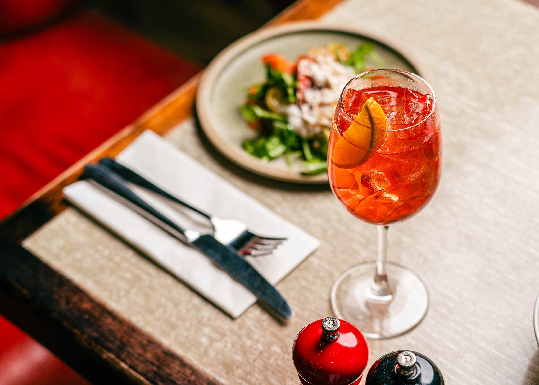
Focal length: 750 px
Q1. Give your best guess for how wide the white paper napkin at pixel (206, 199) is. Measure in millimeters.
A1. approximately 89 millimeters

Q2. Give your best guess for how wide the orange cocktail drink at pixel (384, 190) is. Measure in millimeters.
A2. approximately 70 millimeters

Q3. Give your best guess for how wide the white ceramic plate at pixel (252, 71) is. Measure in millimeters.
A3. approximately 192 millimeters

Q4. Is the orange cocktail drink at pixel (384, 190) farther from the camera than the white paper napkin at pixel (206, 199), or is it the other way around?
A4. the white paper napkin

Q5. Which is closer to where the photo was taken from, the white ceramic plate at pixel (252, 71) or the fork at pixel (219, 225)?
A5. the fork

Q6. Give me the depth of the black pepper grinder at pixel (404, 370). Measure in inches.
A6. approximately 18.6 inches

